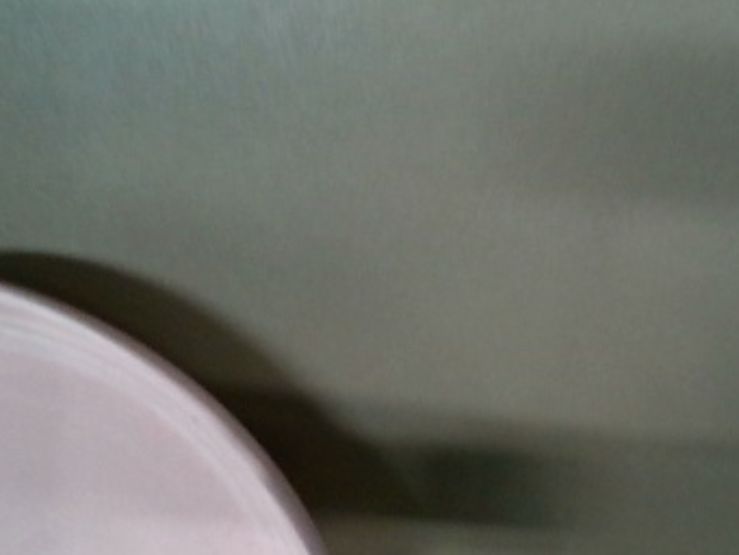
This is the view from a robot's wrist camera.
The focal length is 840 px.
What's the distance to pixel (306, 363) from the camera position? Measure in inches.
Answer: 7.8 inches.
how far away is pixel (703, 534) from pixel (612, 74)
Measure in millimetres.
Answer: 108 millimetres.
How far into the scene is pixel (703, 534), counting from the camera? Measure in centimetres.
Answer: 18.8 centimetres.
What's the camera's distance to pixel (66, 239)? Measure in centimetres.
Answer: 20.3 centimetres.
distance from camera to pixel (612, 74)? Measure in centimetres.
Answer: 16.5 centimetres.
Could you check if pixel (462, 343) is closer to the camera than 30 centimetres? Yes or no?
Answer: Yes.
